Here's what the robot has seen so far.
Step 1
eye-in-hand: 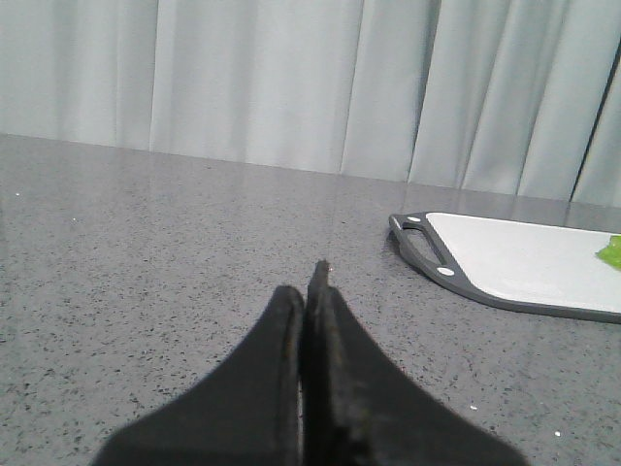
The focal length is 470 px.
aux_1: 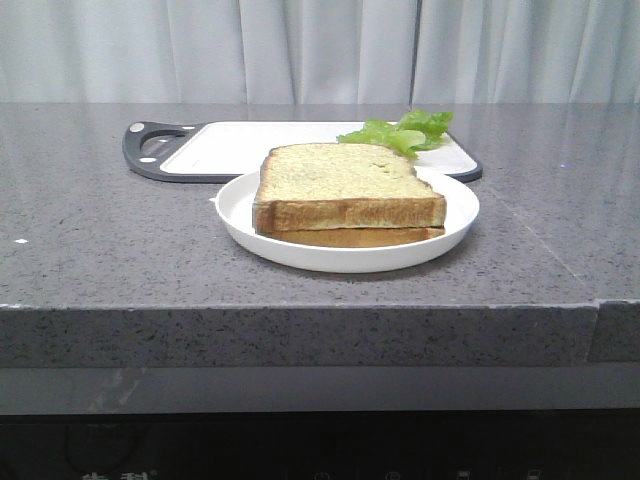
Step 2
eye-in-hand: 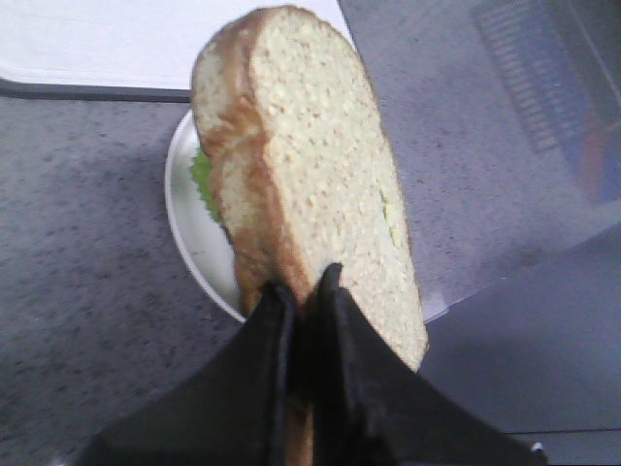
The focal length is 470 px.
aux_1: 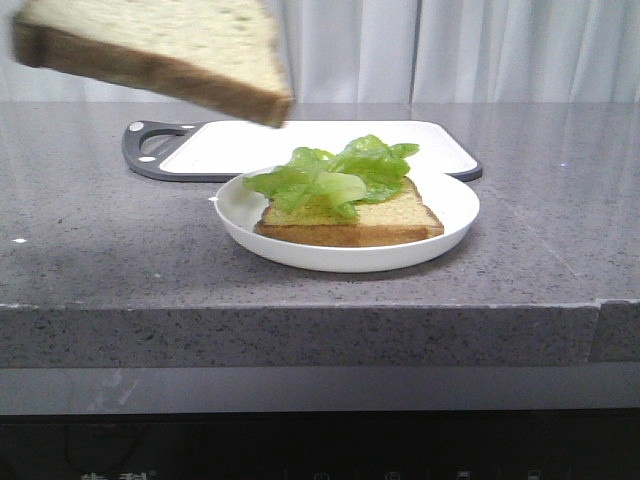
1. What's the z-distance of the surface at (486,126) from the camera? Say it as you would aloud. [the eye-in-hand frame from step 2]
fifty-five centimetres
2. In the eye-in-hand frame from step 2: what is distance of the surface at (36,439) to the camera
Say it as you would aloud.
twenty-one centimetres
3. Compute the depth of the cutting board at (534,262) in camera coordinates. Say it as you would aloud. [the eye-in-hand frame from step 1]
forty-eight centimetres
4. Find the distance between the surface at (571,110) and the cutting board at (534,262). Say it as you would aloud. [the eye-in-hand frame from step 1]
forty centimetres
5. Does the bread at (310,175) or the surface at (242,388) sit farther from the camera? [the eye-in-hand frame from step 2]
the bread at (310,175)
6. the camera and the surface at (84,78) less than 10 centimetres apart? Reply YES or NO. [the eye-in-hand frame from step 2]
NO
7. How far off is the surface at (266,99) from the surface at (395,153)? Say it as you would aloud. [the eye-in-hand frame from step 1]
twenty-three centimetres
